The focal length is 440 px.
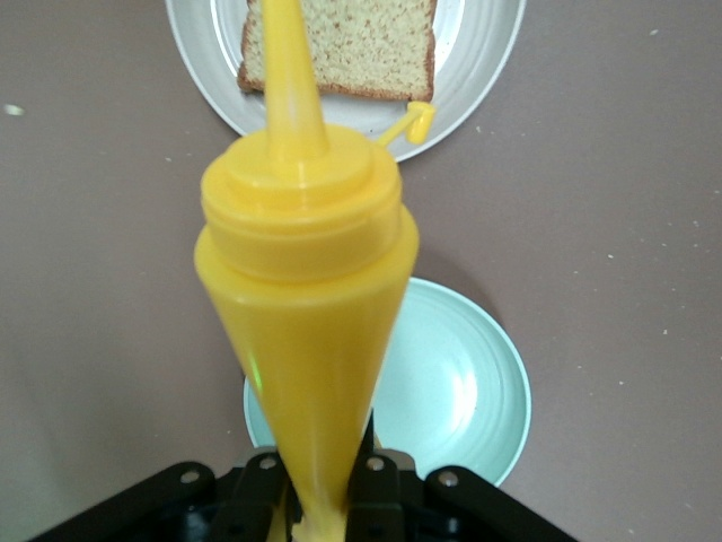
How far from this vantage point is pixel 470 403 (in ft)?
1.038

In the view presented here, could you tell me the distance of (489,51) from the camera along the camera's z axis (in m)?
0.249

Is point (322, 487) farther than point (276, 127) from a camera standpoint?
Yes

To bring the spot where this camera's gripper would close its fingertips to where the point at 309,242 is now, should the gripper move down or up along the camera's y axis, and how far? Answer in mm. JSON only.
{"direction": "up", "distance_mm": 64}

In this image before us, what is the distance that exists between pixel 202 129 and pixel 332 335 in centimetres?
26.2

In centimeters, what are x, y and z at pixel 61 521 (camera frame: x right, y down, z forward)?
(-26.7, 21.9, 38.2)

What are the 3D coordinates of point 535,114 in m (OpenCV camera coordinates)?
(0.107, -0.099, 0.271)

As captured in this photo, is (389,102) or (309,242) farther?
(389,102)

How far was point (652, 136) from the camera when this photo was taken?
26.9cm

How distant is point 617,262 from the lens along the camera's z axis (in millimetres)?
291

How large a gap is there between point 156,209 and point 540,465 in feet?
1.122

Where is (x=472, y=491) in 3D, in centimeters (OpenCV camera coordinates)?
(2.6, 5.3, 10.4)

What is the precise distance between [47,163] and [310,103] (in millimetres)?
321

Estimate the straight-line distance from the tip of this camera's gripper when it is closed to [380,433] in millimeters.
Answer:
176

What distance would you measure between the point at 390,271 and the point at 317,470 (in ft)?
0.196

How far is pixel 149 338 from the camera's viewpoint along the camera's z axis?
330 mm

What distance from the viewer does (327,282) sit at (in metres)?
0.067

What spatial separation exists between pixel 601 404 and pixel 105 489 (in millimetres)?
409

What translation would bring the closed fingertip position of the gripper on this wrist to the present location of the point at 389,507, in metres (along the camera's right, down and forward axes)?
(0.016, -0.010, -0.071)

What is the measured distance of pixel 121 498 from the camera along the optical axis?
10.2cm

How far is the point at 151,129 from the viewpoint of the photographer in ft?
0.949

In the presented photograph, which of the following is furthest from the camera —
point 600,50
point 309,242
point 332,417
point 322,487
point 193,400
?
point 193,400

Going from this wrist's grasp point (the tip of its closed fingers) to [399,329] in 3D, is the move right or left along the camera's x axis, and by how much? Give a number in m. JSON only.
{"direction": "right", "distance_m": 0.036}

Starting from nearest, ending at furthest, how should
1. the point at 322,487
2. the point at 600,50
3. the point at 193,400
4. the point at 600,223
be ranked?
the point at 322,487
the point at 600,50
the point at 600,223
the point at 193,400

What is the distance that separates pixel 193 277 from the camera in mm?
315

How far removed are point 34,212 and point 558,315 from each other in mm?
379

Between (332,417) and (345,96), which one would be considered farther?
(345,96)
